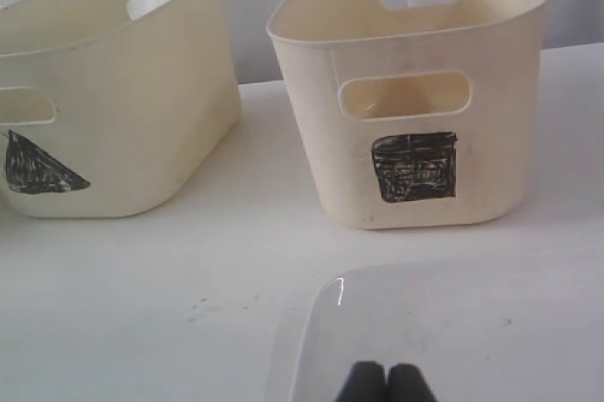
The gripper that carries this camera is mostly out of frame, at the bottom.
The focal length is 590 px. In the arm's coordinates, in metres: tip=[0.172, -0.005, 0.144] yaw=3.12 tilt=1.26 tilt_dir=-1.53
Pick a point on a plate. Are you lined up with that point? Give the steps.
Plate: at (542, 365)
Where the gripper would land if lowered vertically: below the picture
Offset right in the picture ≈ 0.062 m
Offset up in the picture ≈ 0.139 m
Picture right, in the arm's axes = (cos(yaw), sin(yaw)) = (cos(3.12), sin(3.12)) = (-1.000, 0.022)
Picture up, in the arm's axes = (-sin(yaw), cos(yaw)) = (-0.022, -1.000)
Move = offset right · picture right + offset up · picture up = 0.062 · (-1.000, 0.022) + 0.139 · (-0.022, -1.000) = (-0.065, -0.138) m
Target = tip + move = (0.172, -0.005) + (-0.065, -0.138) = (0.107, -0.143) m
Distance to move = √((-0.065)² + (-0.138)²) = 0.153 m
Lined up (within 0.02 m)? 0.153 ≥ 0.02, so no
